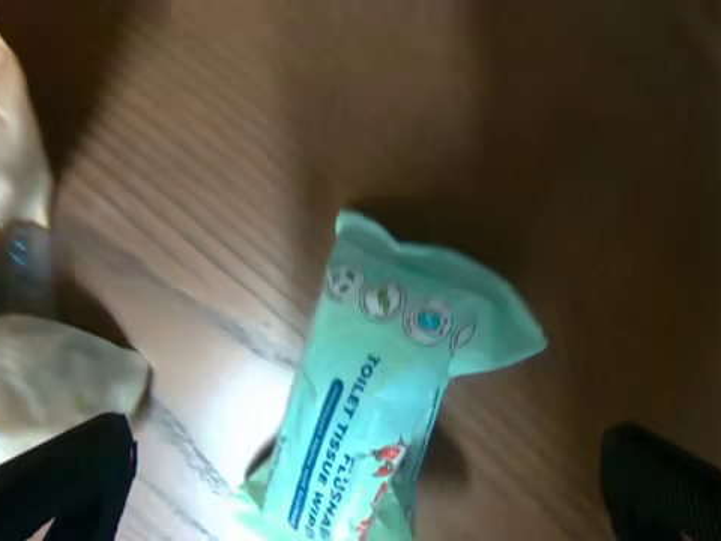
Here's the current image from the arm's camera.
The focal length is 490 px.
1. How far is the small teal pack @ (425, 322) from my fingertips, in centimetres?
Around 5.2 cm, I'd say.
